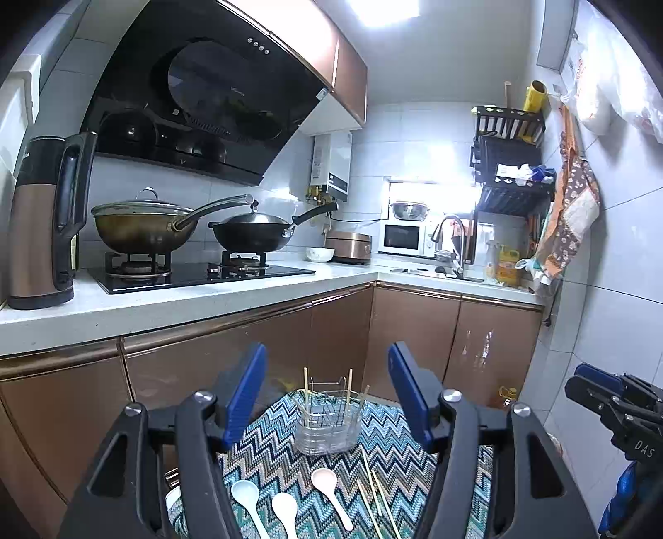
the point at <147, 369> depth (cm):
32.9
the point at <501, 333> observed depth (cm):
100.7
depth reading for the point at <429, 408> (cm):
7.4
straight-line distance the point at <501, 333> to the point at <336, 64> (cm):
156.7
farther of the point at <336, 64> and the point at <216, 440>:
point at <336, 64>
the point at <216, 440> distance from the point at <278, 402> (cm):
67.9
